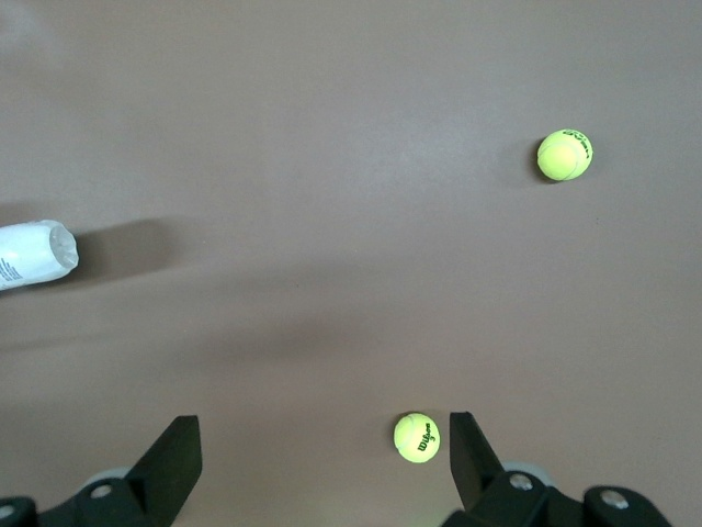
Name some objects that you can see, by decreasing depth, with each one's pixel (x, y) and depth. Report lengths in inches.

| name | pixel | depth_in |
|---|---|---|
| yellow tennis ball | [416, 435] | 23.9 |
| yellow tennis ball | [565, 155] | 21.3 |
| white bottle | [40, 251] | 21.3 |

